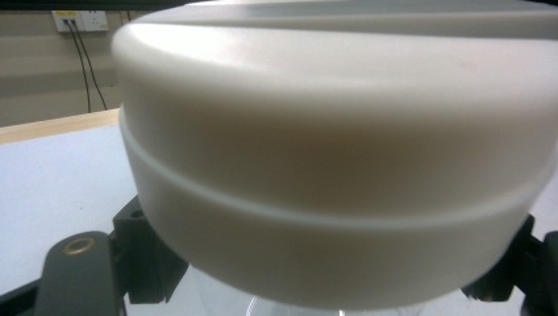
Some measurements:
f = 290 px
Q: I need the actual distance from pixel <527, 267> to pixel <34, 21>, not the on-screen one.
A: Approximately 143.5 centimetres.
Q: closer one? pixel <121, 140> / pixel <34, 21>
A: Pixel <121, 140>.
Q: Need depth of pixel <76, 88> from the camera.
A: Approximately 120.2 centimetres.
Q: From this vantage point, how far off is pixel <109, 215>?
A: Approximately 21.4 centimetres.
